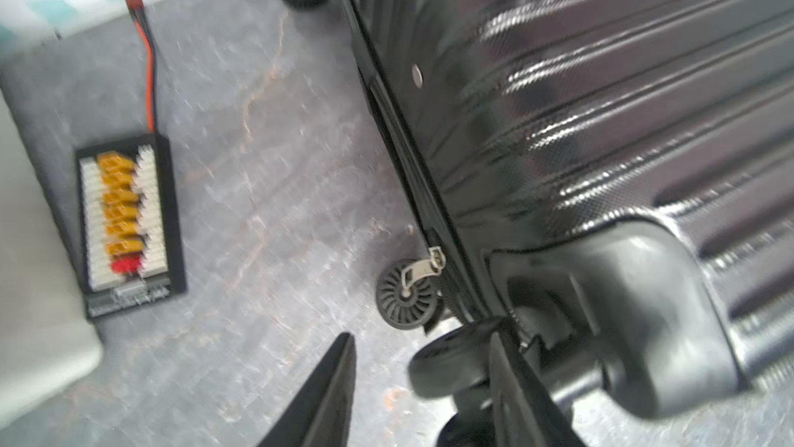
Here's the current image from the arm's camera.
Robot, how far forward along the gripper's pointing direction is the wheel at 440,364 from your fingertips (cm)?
1.2

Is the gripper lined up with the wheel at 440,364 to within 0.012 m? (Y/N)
N

